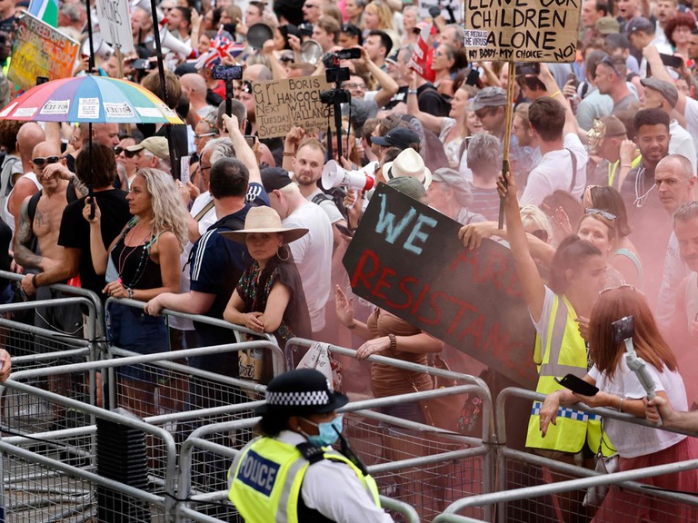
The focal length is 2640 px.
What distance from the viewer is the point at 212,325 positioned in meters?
16.1

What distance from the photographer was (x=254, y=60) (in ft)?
89.5

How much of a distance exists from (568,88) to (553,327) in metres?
12.4

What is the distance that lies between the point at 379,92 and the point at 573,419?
14824mm

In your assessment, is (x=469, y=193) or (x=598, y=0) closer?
(x=469, y=193)

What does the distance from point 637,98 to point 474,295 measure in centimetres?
1011

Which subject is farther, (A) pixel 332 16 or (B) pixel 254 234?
(A) pixel 332 16

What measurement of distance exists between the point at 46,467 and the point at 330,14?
66.4 feet

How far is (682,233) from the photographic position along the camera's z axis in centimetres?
1321

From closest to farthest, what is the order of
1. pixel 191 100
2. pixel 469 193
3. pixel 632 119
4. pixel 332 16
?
1. pixel 469 193
2. pixel 632 119
3. pixel 191 100
4. pixel 332 16

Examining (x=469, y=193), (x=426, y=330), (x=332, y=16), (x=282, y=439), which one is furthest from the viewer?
(x=332, y=16)

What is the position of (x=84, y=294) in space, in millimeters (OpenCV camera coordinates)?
(-1760, 221, 17664)

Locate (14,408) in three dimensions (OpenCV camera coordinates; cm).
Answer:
(-187, 82, 1481)

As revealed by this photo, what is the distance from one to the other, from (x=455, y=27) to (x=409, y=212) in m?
15.7

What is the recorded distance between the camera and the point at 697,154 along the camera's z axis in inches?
828

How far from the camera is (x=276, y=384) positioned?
8772 millimetres

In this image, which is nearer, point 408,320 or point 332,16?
point 408,320

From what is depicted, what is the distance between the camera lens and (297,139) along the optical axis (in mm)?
20309

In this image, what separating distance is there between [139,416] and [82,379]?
135 cm

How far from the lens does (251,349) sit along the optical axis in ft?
49.1

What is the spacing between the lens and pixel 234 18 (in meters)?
36.9

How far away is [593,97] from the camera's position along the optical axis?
78.8 feet

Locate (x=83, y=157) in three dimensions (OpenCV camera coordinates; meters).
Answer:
(-1.81, -0.71, 18.07)
